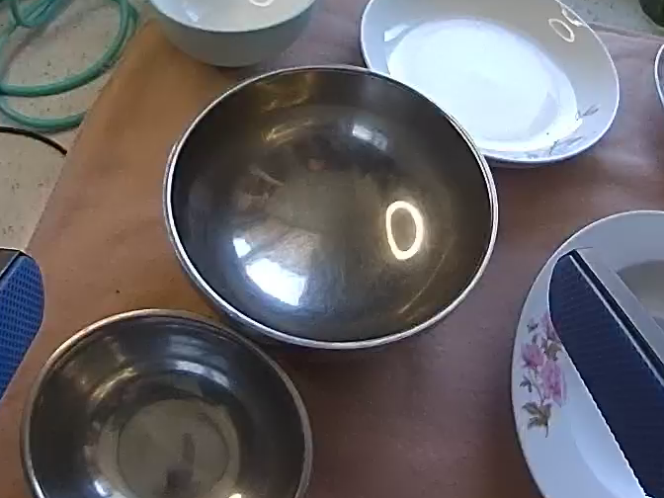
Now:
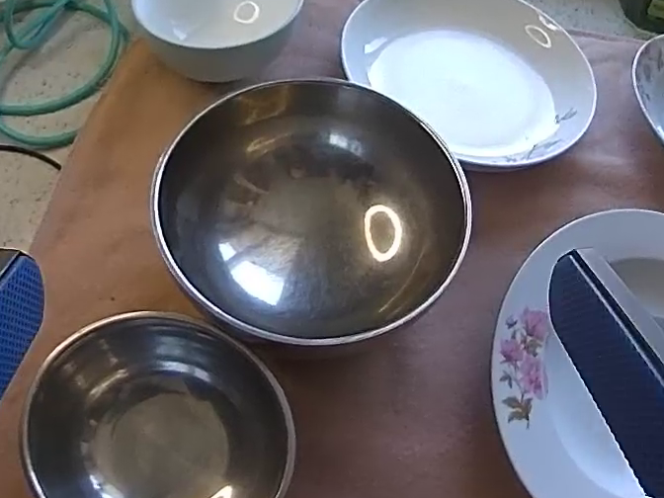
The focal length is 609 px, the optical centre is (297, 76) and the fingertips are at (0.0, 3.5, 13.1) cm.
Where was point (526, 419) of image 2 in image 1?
[545, 426]
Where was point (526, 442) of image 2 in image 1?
[544, 449]
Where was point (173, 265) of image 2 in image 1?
[185, 259]
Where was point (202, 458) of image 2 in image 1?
[212, 464]
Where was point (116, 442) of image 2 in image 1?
[121, 446]
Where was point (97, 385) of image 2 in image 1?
[101, 386]
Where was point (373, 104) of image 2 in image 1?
[398, 95]
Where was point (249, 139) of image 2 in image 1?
[267, 128]
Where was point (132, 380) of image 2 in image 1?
[140, 380]
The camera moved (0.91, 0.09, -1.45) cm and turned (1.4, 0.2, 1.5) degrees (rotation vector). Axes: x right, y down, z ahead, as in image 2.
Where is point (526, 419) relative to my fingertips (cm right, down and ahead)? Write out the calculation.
In image 1: (545, 426)
Lens distortion: too large to triangulate
Depth by eye ~ 23.6 cm
Right of the camera ~ 10.6 cm
Down from the camera ~ 16.0 cm
From the fingertips = (right, down, depth) - fingertips = (10.6, 16.0, 23.6) - (0.0, 3.5, 13.1) = (10.6, 12.5, 10.5) cm
Between the fingers? no
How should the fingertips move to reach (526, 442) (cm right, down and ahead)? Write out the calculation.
In image 1: (544, 449)
Lens distortion: too large to triangulate
Depth by eye ~ 22.8 cm
Right of the camera ~ 10.5 cm
Down from the camera ~ 16.8 cm
From the fingertips = (right, down, depth) - fingertips = (10.5, 16.8, 22.8) - (0.0, 3.5, 13.1) = (10.5, 13.3, 9.7) cm
Between the fingers? no
